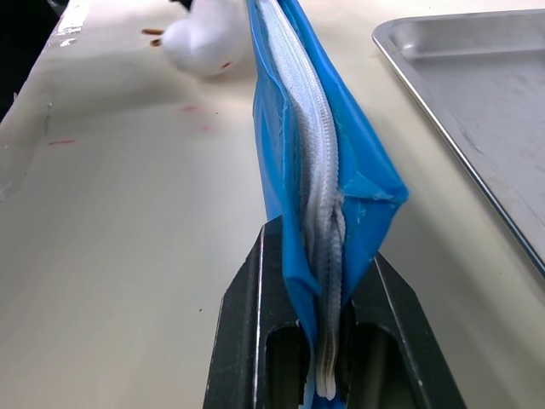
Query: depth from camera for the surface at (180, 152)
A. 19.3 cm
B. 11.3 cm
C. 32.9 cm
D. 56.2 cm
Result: A.
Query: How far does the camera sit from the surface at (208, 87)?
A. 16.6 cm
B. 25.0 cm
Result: B.
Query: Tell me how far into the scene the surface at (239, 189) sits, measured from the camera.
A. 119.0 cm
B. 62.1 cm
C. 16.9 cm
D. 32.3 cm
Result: C.
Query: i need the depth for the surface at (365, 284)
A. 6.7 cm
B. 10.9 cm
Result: A.
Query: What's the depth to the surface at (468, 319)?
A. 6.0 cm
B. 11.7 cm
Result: B.
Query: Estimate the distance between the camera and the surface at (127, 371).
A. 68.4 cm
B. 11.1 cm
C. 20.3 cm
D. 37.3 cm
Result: B.
